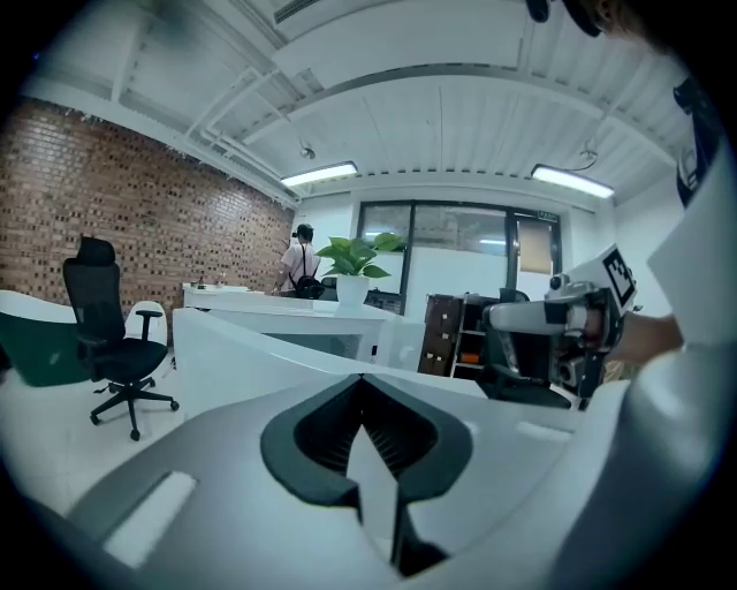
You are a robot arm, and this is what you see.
**Is the surface at (351, 228) further back in the scene than the surface at (320, 144)?**
Yes.

**in the picture how much farther away the surface at (286, 228) is than the surface at (313, 294)
Use feet.**
The gap is 4.6 feet.

**More than 4 feet between the camera and the surface at (402, 194)?**
Yes.

**What's the depth to the surface at (461, 174), in feet?**
Roughly 7.0 feet from the viewpoint.

